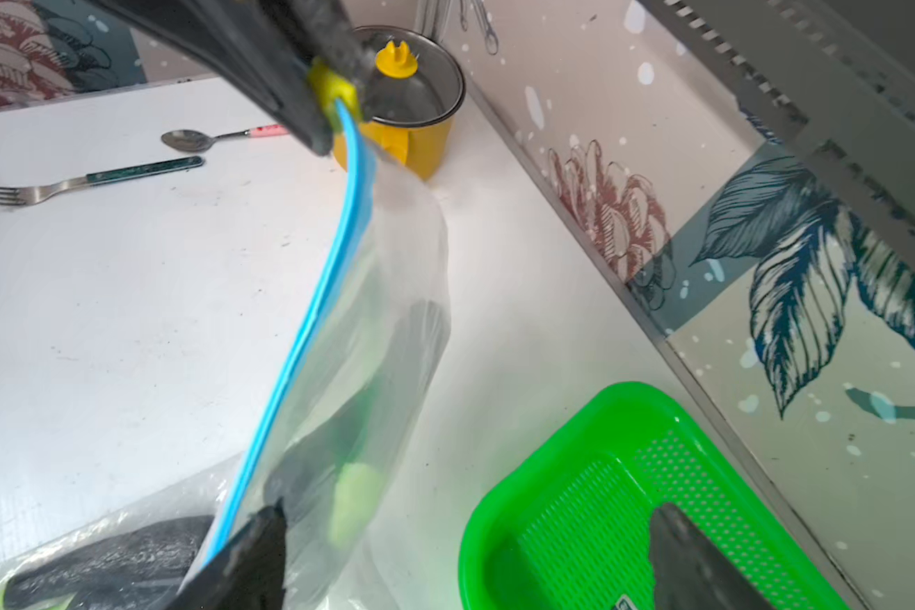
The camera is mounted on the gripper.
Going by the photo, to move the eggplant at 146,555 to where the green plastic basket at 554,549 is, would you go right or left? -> Right
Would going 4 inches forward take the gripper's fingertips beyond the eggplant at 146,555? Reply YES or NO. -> NO
